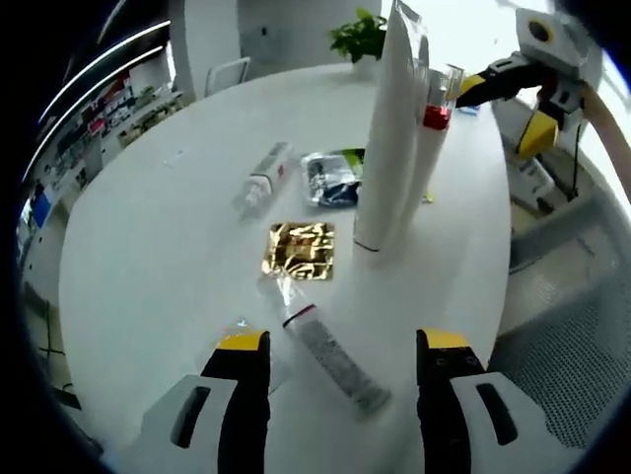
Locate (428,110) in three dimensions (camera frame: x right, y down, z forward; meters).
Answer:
(0.059, -0.085, 0.104)

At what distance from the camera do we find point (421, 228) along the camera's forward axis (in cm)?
21.5

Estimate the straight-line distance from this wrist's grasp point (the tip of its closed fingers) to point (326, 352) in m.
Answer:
0.02

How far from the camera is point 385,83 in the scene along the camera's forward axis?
62 millimetres

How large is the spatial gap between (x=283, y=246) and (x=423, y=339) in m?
0.15

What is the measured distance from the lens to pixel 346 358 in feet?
0.38

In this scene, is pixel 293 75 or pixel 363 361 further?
pixel 293 75

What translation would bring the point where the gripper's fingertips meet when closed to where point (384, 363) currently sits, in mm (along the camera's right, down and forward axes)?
(39, 41, 14)

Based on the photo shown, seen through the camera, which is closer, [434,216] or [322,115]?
[434,216]

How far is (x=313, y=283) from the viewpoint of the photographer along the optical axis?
0.18 m

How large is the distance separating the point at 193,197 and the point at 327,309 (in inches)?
9.43

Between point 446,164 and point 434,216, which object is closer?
point 434,216

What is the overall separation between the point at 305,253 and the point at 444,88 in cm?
17.7

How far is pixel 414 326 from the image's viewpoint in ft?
0.51

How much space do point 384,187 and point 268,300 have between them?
128 millimetres

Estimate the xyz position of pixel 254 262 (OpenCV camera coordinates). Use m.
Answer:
(-0.077, 0.018, 0.186)

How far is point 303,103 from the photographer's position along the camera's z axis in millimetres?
453

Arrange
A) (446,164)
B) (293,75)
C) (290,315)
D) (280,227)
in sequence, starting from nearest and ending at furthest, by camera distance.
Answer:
(290,315) < (280,227) < (446,164) < (293,75)

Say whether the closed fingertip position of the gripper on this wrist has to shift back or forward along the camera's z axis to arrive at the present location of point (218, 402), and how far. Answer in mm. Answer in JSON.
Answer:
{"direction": "back", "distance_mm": 77}

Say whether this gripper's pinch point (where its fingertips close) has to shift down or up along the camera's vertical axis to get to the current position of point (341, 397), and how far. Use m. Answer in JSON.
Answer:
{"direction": "down", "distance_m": 0.062}

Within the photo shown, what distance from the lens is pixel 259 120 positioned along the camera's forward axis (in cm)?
38.3

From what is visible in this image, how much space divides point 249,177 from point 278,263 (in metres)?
0.11

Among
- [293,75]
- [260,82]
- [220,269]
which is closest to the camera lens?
[220,269]

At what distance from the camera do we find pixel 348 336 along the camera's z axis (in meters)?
0.15

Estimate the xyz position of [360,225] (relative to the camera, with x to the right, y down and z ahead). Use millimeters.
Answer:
(16, -12, 143)

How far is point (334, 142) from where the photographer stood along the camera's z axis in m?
0.32

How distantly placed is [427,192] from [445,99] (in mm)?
160
